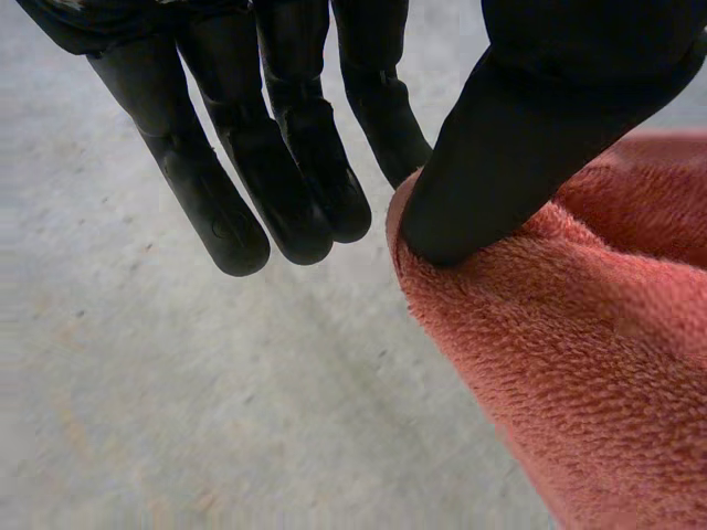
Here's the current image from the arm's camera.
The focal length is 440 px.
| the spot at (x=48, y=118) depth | 76.2 cm |
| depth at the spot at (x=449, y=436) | 66.5 cm |
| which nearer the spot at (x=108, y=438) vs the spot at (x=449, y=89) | the spot at (x=108, y=438) |
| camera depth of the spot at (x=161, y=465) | 59.0 cm |
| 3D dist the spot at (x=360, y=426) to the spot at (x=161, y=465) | 28.2 cm |
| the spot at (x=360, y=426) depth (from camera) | 65.1 cm |
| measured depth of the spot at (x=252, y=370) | 65.8 cm |
